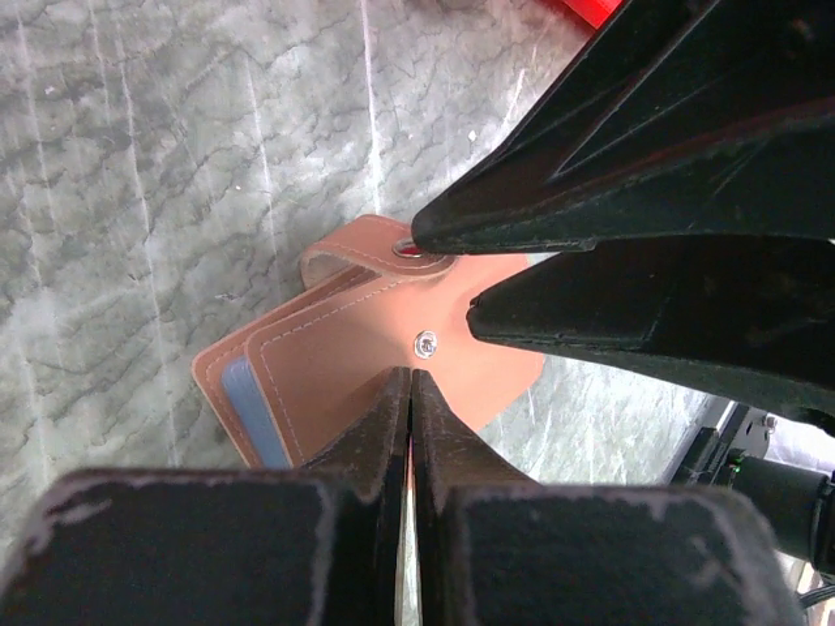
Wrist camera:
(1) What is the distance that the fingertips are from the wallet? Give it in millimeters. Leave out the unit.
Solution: 39
